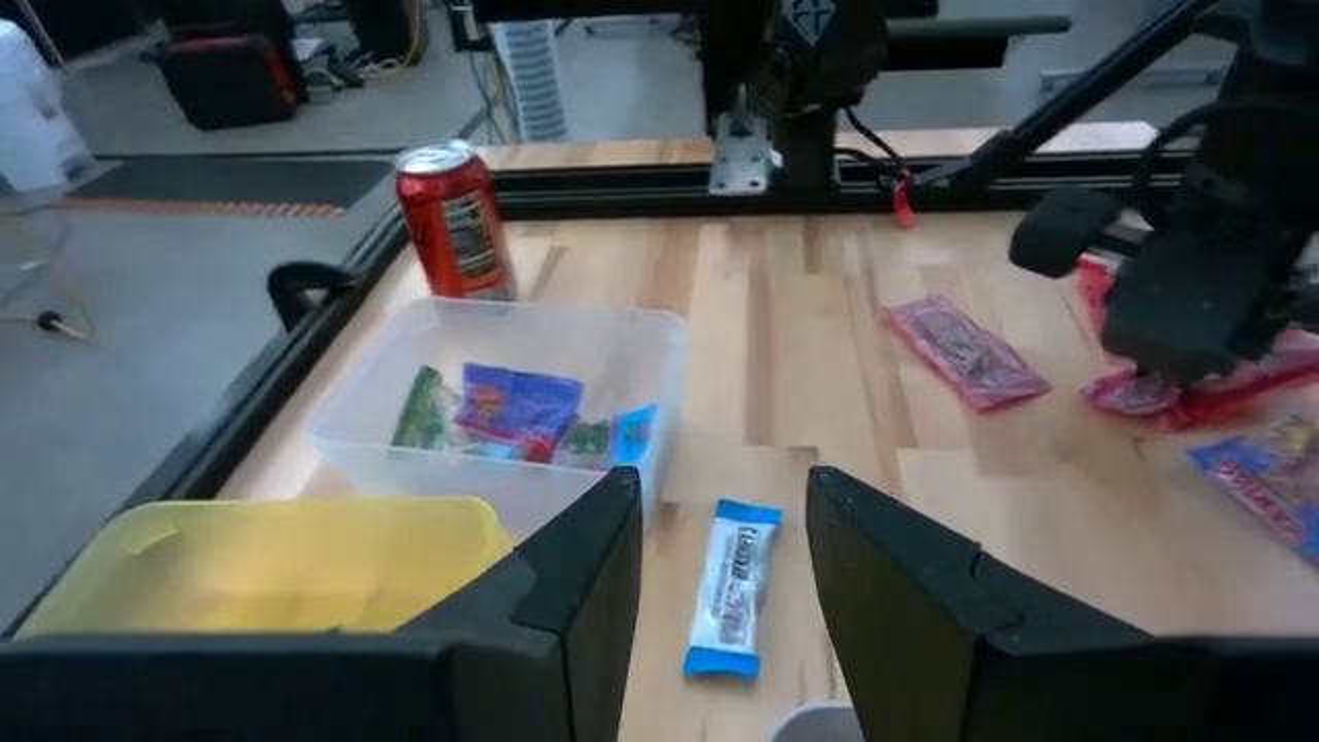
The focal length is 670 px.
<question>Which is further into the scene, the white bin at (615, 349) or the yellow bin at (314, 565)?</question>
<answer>white bin</answer>
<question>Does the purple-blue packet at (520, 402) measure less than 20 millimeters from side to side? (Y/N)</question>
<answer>N</answer>
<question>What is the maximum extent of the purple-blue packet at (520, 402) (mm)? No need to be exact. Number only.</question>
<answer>67</answer>
